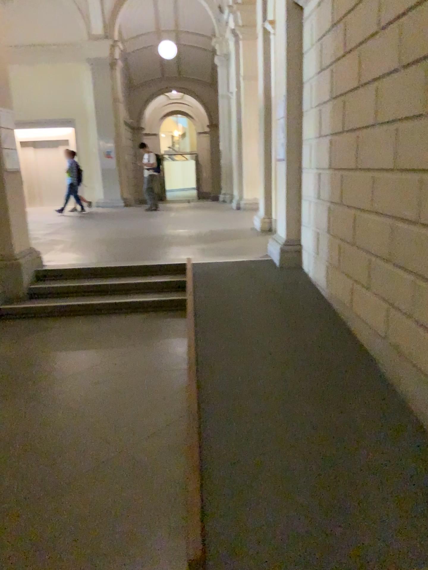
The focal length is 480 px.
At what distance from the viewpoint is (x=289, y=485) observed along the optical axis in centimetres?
222

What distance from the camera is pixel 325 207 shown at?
4.22 meters

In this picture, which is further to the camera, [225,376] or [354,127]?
[354,127]

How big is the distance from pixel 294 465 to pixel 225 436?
1.35ft

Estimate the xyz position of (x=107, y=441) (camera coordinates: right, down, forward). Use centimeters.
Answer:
(-61, 93, 274)

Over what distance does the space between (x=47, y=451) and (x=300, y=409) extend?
1.46 m

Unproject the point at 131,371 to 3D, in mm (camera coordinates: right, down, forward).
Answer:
(-627, 717, 3664)

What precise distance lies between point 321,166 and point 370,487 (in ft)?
9.59

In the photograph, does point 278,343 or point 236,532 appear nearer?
point 236,532

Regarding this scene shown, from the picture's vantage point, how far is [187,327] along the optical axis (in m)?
3.73

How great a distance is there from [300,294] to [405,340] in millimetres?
1866

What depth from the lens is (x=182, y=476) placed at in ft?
7.82

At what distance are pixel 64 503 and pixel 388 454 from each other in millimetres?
1599

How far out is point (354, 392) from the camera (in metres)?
2.92

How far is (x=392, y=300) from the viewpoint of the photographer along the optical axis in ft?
9.51

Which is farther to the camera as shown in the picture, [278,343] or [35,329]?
[35,329]

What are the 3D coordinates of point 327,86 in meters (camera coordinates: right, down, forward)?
(0.97, -1.63, 4.03)

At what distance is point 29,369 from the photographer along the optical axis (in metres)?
3.74

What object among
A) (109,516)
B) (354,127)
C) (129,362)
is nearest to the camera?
(109,516)

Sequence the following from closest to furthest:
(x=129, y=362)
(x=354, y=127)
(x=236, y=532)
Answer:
(x=236, y=532) → (x=354, y=127) → (x=129, y=362)

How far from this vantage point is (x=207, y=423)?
269cm

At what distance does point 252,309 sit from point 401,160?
1.94 metres

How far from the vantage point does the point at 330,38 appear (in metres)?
3.94
